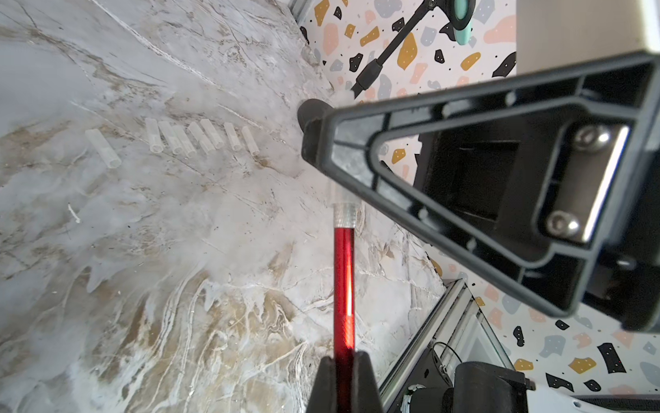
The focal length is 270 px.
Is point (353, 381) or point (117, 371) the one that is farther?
point (117, 371)

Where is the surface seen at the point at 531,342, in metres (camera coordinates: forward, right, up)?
(0.552, 0.418, -0.264)

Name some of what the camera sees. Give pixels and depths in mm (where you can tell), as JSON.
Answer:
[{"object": "clear protective cap", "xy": [344, 215]}, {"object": "red carving knife", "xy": [344, 283], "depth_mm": 95}]

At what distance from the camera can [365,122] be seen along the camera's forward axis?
0.241 ft

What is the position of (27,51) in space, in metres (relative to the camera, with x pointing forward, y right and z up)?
(0.283, -0.299, 0.144)

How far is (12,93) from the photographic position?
25.9cm

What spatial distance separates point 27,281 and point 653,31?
0.37 metres

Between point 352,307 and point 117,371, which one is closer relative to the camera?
point 352,307

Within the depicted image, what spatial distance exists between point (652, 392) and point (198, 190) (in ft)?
2.58

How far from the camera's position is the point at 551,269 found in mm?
77

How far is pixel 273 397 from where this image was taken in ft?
0.91

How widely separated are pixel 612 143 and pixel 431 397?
1.215 ft

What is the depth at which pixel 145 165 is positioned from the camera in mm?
302

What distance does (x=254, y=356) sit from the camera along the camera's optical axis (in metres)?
0.28

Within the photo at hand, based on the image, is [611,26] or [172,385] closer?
[611,26]

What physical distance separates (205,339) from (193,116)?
25.9 centimetres

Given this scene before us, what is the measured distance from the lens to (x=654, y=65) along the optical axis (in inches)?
2.53

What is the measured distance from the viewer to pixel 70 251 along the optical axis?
23.4 cm
